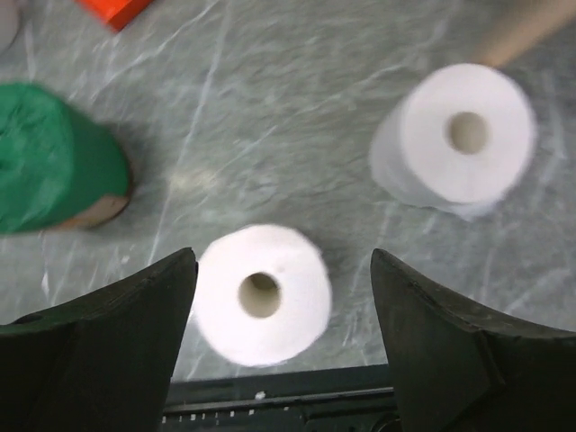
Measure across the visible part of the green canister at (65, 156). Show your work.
True span ~ 10.6 cm
Endpoints: (65, 103), (65, 228)
Span in the image = 228 - 103 = 125 px
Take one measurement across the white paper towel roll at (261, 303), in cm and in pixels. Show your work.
True span ~ 10.9 cm
Endpoints: (261, 225), (261, 365)
Span in the image = 365 - 225 = 140 px
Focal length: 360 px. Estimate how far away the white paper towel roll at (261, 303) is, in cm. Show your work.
Distance = focal length * true span / span in the image = 360 * 10.9 / 140 = 28.0 cm
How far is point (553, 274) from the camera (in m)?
0.387
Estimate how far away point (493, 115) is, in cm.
28.2
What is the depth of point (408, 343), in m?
0.098
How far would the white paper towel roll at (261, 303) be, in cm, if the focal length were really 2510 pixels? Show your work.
Distance = focal length * true span / span in the image = 2510 * 10.9 / 140 = 195.4 cm
